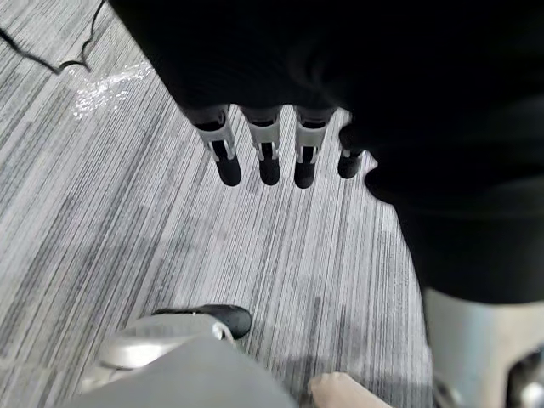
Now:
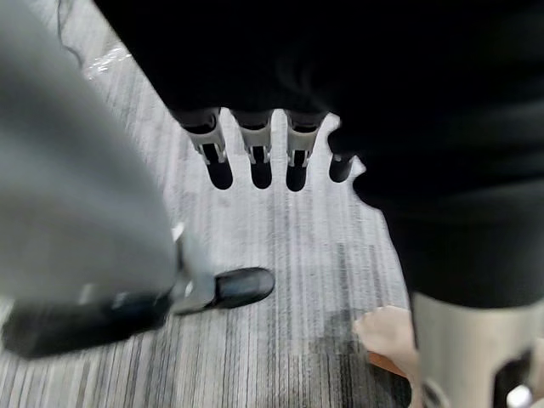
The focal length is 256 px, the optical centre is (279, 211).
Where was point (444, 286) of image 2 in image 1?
on the gripper
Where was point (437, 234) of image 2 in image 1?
on the gripper
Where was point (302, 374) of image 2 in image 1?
out of view
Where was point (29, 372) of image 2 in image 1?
out of view
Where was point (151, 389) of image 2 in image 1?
out of view
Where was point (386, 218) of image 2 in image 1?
on the gripper
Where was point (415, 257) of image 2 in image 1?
on the gripper
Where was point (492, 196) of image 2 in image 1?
on the gripper
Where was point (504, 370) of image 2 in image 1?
on the gripper
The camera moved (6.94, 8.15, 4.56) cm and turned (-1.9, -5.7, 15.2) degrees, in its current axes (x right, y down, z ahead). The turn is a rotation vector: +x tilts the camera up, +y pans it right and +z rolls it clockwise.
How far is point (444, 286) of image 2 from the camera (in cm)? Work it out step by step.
Same point in image 1: it moves with the camera, so can't triangulate
Depth ≈ 7.6 cm
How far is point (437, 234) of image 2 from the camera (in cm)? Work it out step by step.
Same point in image 1: it moves with the camera, so can't triangulate
Depth ≈ 7.0 cm
